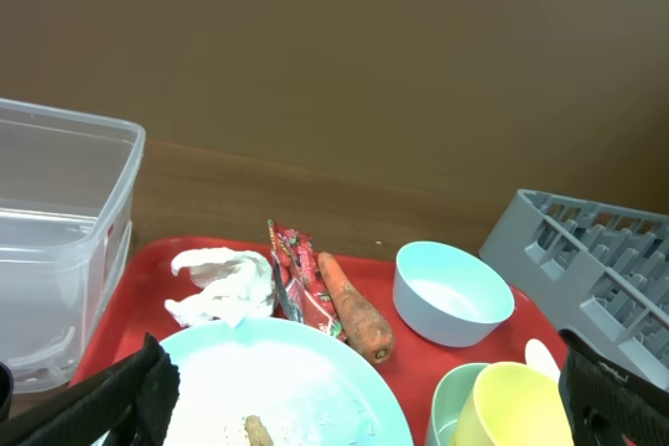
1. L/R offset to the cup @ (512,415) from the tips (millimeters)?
Right: 88 millimeters
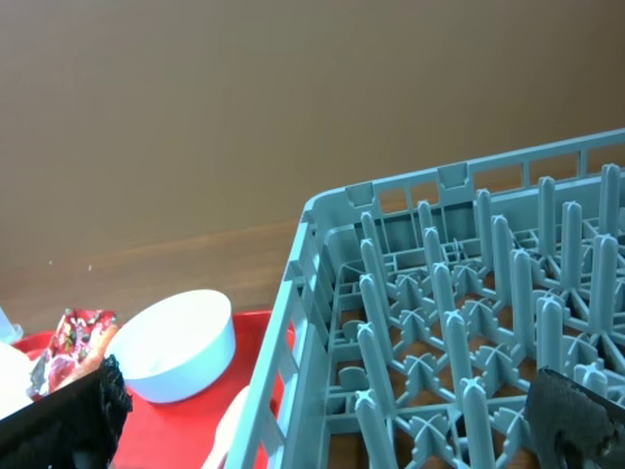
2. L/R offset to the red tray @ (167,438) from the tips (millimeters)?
Left: 132 millimeters
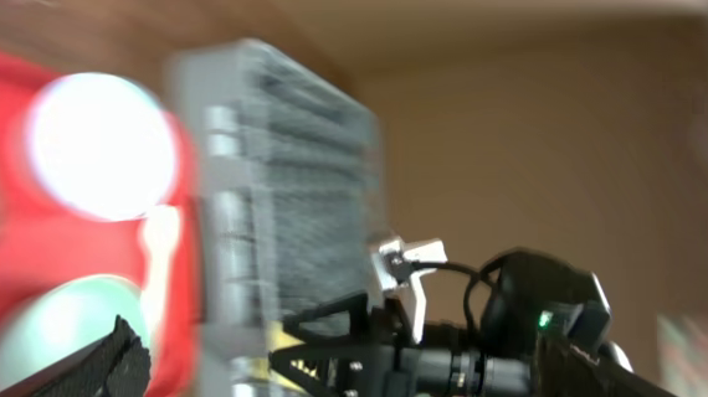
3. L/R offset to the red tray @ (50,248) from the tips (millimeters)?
Left: 231 millimeters
